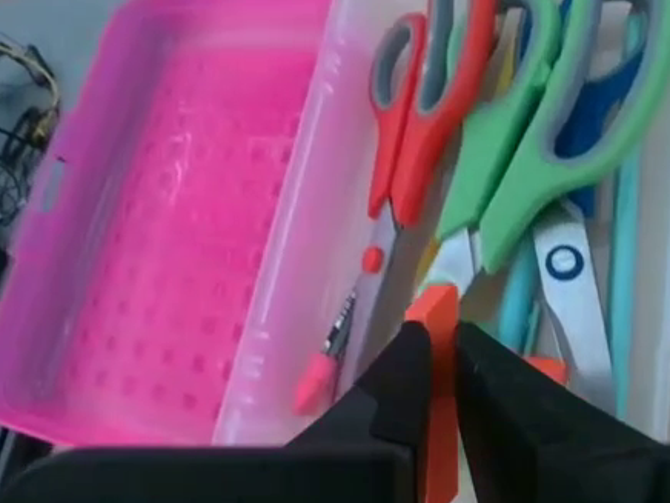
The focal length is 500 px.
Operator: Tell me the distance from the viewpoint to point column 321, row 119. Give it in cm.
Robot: About 19.8 cm.
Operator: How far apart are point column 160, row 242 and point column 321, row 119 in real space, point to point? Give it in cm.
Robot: About 10.9 cm.
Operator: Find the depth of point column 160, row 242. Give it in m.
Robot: About 0.256 m.
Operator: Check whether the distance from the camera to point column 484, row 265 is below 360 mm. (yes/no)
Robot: Yes.
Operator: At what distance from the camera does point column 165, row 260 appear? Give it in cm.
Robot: About 25.2 cm.
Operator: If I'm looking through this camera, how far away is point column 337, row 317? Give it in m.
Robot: About 0.190 m.
